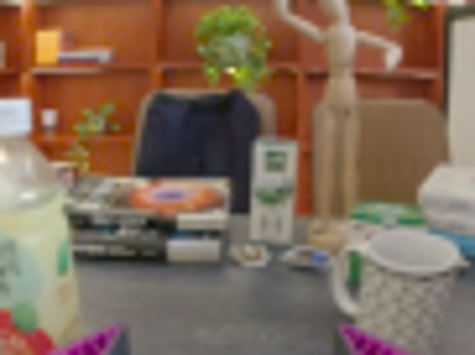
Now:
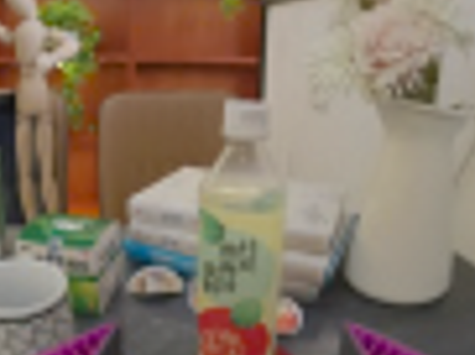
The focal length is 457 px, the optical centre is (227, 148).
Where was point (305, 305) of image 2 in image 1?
out of view
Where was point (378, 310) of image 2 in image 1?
out of view
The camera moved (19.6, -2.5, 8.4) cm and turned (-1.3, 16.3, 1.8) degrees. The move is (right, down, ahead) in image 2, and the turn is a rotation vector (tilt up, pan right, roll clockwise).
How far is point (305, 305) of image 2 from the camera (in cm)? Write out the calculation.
Match in image 1: out of view, so can't triangulate
Estimated depth ≈ 44.6 cm
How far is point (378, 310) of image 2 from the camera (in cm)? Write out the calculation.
Match in image 1: out of view, so can't triangulate
Estimated depth ≈ 43.2 cm
